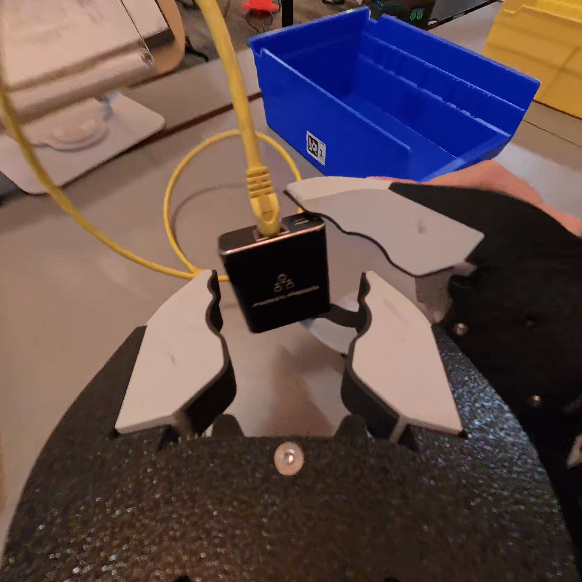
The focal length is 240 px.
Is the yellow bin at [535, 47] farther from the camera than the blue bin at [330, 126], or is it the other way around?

The yellow bin, I'd say.

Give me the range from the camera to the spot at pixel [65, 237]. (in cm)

It's about 29.4cm away.

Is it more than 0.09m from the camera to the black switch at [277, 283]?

Yes

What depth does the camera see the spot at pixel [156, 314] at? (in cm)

9.2cm from the camera.

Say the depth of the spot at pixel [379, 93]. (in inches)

About 16.2in from the camera.

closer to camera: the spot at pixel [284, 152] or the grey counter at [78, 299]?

The nearer one is the grey counter at [78, 299].

